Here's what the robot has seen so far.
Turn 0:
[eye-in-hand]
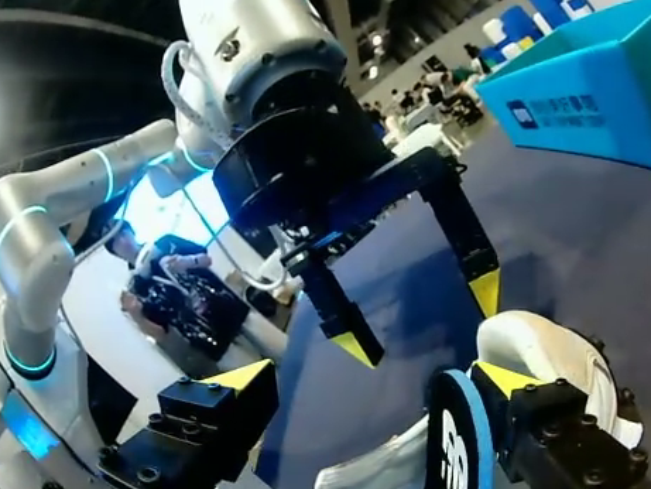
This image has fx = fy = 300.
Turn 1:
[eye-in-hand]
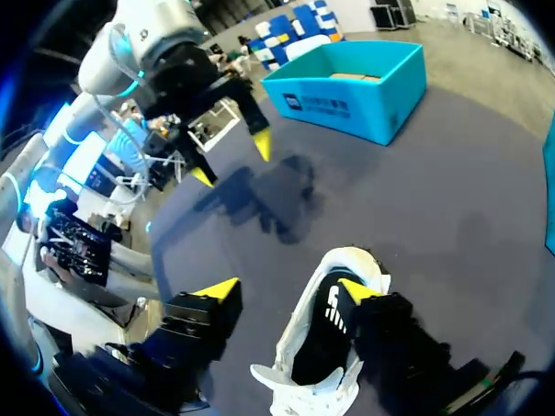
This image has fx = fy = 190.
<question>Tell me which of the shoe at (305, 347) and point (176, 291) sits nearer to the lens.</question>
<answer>The shoe at (305, 347).</answer>
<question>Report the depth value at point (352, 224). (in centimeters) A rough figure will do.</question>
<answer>29 cm.</answer>
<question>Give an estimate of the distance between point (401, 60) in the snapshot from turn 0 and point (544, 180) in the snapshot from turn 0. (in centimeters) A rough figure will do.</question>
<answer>745 cm.</answer>
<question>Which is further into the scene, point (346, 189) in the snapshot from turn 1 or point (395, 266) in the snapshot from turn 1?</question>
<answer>Point (346, 189) in the snapshot from turn 1.</answer>
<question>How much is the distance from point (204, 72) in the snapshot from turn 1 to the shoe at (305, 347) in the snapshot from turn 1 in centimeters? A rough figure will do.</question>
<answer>32 cm.</answer>
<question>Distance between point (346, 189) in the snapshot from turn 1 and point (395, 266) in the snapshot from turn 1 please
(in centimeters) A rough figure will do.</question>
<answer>16 cm.</answer>
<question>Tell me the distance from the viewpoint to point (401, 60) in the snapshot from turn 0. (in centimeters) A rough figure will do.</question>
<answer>613 cm.</answer>
